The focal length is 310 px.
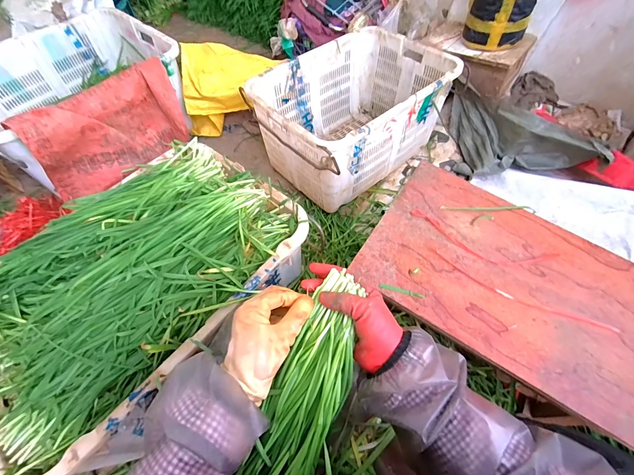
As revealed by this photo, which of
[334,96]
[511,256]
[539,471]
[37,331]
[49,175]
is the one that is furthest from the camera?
[334,96]

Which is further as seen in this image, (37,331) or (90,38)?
(90,38)

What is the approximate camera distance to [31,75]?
120.0 cm

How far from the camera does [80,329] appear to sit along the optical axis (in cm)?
52.4

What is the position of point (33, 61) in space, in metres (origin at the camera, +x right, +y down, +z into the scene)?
(-1.081, -0.670, 1.181)

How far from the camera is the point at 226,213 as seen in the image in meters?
0.653

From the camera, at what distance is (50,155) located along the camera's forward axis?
0.919 m

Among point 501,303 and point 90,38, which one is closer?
point 501,303

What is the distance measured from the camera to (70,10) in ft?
4.090

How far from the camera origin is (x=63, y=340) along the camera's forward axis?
1.700 feet

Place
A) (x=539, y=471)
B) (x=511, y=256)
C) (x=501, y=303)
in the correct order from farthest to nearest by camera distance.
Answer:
(x=511, y=256), (x=501, y=303), (x=539, y=471)

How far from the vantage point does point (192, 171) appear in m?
0.755

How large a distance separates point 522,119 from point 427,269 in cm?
102.7

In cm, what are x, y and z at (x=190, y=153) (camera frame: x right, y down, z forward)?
(-34.0, -22.5, 83.0)

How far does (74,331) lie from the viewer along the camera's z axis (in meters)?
0.520

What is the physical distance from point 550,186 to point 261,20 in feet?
5.720

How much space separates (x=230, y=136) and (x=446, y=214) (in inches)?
43.29

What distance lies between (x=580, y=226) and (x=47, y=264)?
5.247ft

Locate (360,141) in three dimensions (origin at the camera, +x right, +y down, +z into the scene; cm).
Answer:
(13.3, -29.0, 94.0)

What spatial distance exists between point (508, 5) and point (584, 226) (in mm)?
891

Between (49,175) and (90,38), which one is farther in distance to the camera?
(90,38)

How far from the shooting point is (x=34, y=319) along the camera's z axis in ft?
1.812

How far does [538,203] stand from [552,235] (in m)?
0.621
